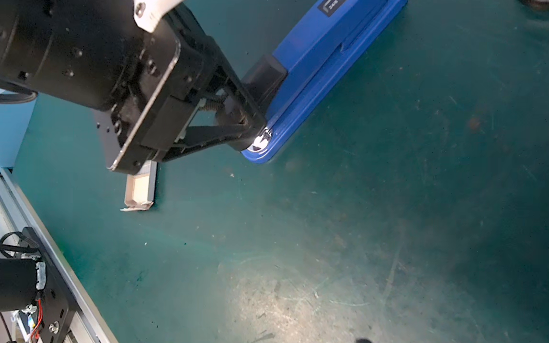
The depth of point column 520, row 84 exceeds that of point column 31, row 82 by 6 centimetres.
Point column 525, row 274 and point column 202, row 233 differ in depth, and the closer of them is point column 525, row 274.
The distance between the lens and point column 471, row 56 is 20 centimetres.
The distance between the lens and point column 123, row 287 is 33 centimetres.
